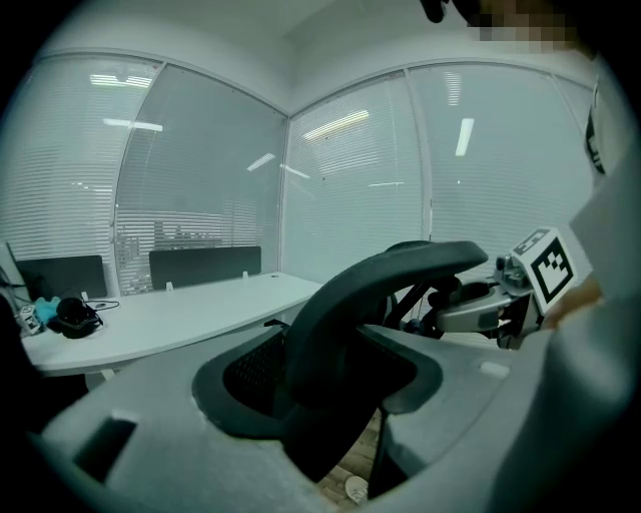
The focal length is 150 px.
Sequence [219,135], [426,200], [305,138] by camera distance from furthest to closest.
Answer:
[305,138], [219,135], [426,200]

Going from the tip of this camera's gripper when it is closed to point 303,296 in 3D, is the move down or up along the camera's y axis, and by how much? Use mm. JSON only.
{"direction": "down", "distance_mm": 209}

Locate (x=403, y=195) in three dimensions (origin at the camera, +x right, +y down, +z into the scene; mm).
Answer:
(480, -344, 796)

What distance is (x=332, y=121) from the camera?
103.7 cm

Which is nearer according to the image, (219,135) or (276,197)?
(219,135)

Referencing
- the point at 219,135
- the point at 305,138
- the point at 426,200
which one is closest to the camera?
the point at 426,200

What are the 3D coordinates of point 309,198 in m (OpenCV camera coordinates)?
(-0.095, -0.456, 1.198)

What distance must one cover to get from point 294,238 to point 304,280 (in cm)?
37.0

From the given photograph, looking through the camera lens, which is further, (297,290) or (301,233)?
(301,233)

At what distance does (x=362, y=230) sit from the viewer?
3.138ft

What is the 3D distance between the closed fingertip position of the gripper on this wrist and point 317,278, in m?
1.08

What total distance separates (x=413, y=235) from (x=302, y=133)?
134.7 cm

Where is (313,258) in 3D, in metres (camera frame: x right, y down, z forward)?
(-0.060, 0.030, 1.193)

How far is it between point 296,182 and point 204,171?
753 millimetres

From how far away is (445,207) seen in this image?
671mm

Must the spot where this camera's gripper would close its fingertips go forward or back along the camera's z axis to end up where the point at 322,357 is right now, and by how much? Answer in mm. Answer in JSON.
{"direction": "back", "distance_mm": 30}

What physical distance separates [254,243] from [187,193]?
2.115 feet

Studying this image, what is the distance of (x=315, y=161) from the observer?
1.15m

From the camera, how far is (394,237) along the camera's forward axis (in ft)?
2.77

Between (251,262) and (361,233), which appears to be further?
(251,262)

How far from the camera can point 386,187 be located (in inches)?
33.43

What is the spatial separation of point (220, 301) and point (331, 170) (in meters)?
1.15

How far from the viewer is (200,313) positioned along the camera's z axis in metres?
0.58

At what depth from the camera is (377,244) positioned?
0.90 metres

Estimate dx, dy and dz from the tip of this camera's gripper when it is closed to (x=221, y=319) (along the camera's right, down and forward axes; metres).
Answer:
(-0.455, 0.238, 0.466)

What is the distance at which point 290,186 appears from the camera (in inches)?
52.29

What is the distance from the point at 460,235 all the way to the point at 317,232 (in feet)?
3.05
